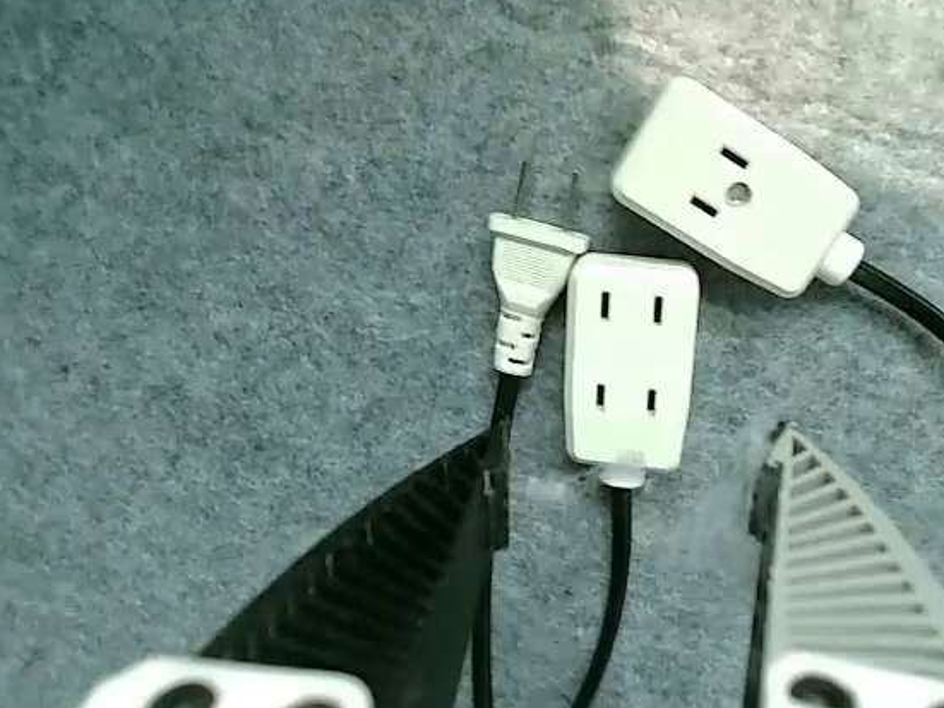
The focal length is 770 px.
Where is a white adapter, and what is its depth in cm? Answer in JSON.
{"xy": [703, 172], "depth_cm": 16.5}
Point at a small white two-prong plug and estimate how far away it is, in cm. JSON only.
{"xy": [535, 252], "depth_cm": 18.7}
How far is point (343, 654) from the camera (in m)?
0.083
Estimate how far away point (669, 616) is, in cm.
20.7
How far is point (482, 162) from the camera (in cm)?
19.3
